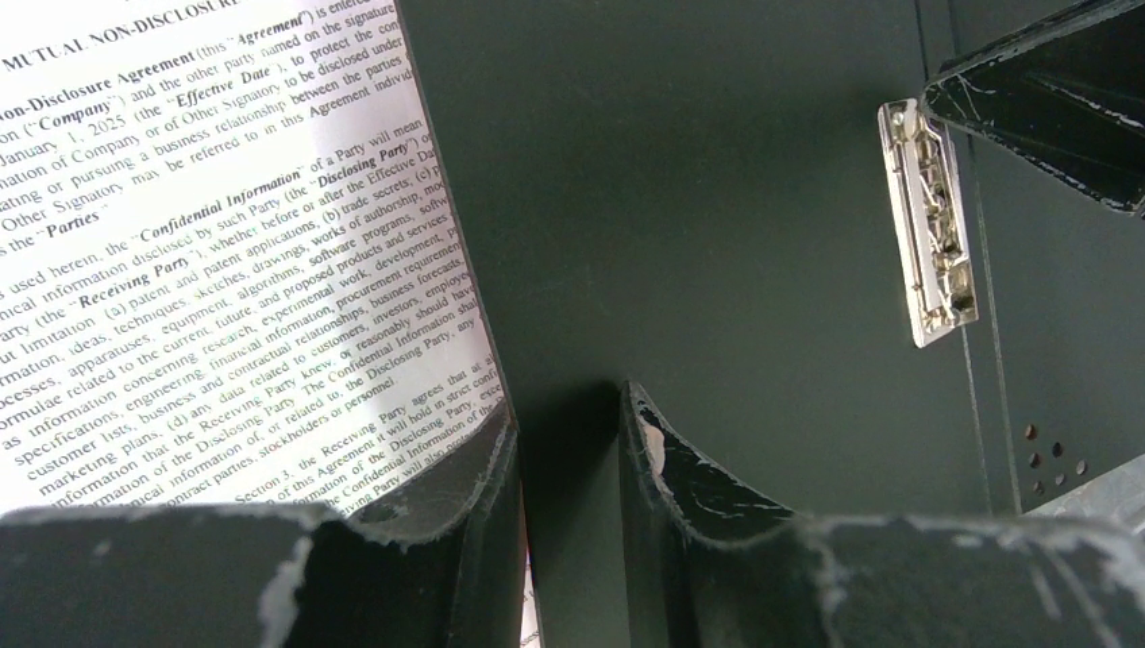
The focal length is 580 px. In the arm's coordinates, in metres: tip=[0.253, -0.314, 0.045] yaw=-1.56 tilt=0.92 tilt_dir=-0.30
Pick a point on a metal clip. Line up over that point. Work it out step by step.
Metal clip: pixel (916, 138)
Where the gripper would land: (559, 392)
Error right in the picture ≈ 0.153 m
Error up in the picture ≈ 0.089 m
Picture right, in the arm's axes = (cos(yaw), sin(yaw)) = (cos(-1.56), sin(-1.56)) = (0.011, -1.000)
Picture up, in the arm's axes = (-sin(yaw), cos(yaw)) = (1.000, 0.011)
Move = error right * picture right + error up * picture up = 0.153 * (0.011, -1.000) + 0.089 * (1.000, 0.011) = (0.091, -0.152) m
New position = tip + move = (0.253, -0.314) + (0.091, -0.152) = (0.344, -0.466) m
Length of the move = sqrt(0.091^2 + (-0.152)^2) = 0.177 m
Lined up before the move (within 0.02 m)? 0.177 >= 0.02, so no
